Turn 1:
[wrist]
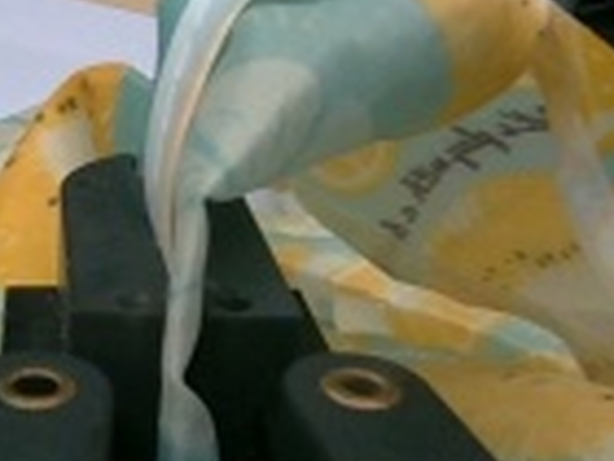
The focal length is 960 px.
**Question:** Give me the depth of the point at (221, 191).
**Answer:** around 0.093 meters

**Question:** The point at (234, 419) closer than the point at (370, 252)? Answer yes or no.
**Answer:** yes

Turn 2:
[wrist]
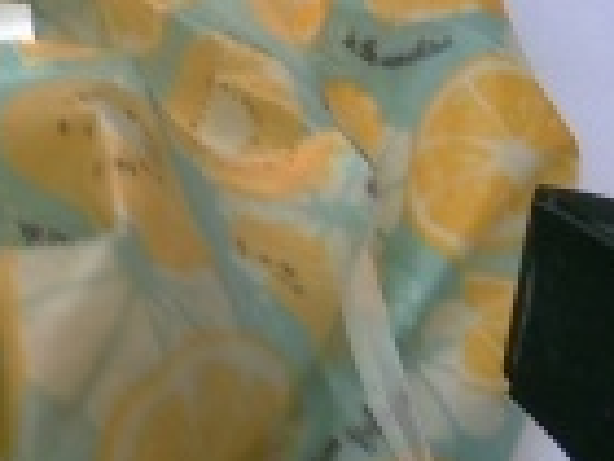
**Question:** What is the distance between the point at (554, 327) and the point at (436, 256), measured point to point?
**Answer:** around 0.092 meters

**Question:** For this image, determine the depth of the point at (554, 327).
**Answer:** around 0.101 meters

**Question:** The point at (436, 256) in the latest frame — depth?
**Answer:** around 0.192 meters

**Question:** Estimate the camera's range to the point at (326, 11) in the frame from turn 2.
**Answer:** around 0.254 meters

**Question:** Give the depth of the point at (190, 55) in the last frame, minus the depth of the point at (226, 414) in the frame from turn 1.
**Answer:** 0.139 meters

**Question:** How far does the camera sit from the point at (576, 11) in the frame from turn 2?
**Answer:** around 0.315 meters

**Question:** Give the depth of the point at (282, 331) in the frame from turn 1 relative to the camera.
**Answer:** around 0.080 meters

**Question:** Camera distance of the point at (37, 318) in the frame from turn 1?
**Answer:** around 0.087 meters

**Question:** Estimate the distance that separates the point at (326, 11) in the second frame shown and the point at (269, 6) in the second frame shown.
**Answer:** around 0.026 meters

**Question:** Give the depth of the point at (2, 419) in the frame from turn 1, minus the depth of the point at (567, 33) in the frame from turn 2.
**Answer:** -0.242 meters

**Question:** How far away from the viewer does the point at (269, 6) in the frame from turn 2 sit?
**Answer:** around 0.232 meters

